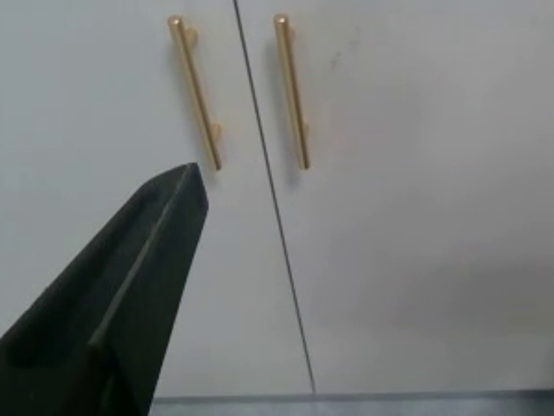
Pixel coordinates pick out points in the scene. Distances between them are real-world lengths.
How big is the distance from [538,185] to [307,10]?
0.28 metres

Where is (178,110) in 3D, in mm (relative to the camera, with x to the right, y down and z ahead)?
(-82, -85, 544)

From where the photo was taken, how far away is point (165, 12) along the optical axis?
0.48 meters

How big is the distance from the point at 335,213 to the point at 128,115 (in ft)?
0.70

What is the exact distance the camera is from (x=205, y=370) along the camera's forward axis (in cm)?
84.6

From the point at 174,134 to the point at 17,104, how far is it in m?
0.13

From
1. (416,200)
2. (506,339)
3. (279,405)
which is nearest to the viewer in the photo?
(416,200)

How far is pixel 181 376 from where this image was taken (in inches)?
33.76

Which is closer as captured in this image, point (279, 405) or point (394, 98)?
point (394, 98)

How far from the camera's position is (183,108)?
541 millimetres

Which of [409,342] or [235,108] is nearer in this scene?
[235,108]

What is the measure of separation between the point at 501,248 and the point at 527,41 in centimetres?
25.0

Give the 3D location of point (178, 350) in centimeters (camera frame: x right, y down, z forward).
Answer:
(-12.3, 18.3, 81.4)

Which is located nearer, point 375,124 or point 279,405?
point 375,124

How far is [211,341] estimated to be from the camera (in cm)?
79.5

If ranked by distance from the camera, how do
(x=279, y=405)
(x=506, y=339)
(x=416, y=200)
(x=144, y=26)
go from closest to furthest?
(x=144, y=26) → (x=416, y=200) → (x=506, y=339) → (x=279, y=405)

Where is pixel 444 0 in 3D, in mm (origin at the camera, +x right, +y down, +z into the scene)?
(126, -157, 441)

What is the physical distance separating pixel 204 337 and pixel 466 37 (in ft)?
1.65

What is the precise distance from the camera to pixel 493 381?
815mm

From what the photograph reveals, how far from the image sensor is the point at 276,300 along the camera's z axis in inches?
28.38

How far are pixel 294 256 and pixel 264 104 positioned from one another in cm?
19.8

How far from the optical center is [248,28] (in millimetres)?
479

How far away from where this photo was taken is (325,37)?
18.78 inches
